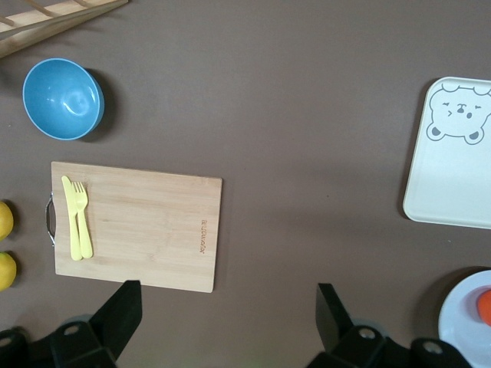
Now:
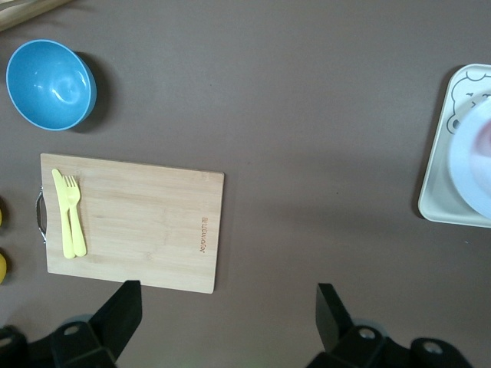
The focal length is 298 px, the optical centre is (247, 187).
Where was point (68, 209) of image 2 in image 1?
[76, 214]
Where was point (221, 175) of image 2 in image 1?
[219, 180]
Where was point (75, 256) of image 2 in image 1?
[82, 258]
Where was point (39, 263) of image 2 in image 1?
[47, 265]
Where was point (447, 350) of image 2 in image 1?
on the gripper
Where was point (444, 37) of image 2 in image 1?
[420, 53]
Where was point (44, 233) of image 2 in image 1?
[52, 236]
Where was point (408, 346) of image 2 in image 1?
on the gripper
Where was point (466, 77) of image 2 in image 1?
[442, 88]
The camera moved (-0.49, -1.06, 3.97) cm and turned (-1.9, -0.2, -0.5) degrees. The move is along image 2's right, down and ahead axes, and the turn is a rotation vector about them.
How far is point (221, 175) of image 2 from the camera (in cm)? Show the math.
Same point in image 1: (219, 180)
Lens distortion: small
Corrected for the turn = (219, 180) rotated by (1.9, 0.2, 0.5) degrees = (220, 170)
Disparity in y = 170 - 175 = -5 px, too small to triangulate
Estimated depth ~ 52.0 cm
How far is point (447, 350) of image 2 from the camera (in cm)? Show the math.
Same point in image 1: it moves with the camera, so can't triangulate
Estimated depth ~ 9.4 cm
